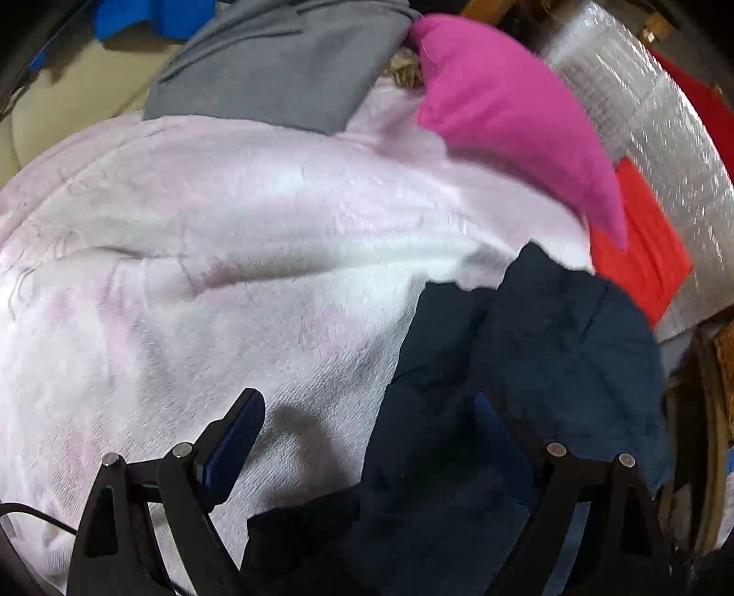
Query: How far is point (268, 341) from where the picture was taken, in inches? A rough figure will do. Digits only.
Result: 6
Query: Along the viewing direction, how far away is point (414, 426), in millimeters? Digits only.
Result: 127
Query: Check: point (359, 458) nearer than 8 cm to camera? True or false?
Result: false
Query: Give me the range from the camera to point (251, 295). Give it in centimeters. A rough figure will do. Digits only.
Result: 16
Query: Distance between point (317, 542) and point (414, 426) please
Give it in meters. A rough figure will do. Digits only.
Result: 0.07
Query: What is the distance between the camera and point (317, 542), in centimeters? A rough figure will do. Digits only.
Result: 10
